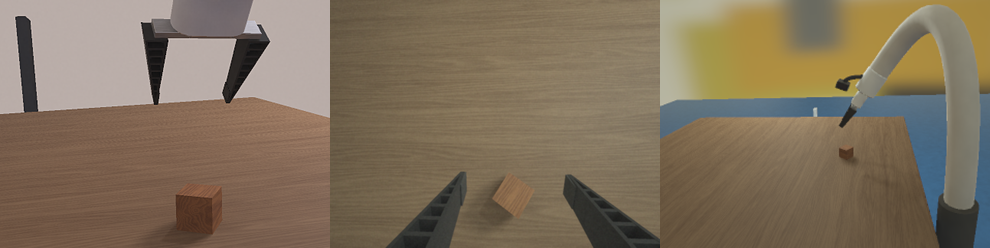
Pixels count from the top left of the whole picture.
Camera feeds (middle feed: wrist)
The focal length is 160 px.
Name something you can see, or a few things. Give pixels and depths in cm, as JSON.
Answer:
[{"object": "cube", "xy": [514, 195], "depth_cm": 19.4}]

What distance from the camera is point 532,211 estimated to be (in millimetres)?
219

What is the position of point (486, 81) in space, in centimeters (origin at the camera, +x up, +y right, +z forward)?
(7.8, -1.6, 30.0)

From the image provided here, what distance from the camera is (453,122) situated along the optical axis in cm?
27.3

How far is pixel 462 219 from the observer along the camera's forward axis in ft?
0.720

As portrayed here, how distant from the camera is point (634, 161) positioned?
23.6 cm

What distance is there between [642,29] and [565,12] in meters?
0.153

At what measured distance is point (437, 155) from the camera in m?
0.253

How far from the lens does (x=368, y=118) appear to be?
0.283m

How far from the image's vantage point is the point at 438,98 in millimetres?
291

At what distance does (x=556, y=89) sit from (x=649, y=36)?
0.226m

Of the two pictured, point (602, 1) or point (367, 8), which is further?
point (367, 8)

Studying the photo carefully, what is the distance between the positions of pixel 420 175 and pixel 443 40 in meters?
0.269

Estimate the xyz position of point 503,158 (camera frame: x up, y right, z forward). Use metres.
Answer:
(-0.052, 0.012, 0.246)

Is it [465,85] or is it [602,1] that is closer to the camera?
[465,85]

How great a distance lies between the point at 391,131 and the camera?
27.2 centimetres

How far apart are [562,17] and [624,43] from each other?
132mm

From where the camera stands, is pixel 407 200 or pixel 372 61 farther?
pixel 372 61
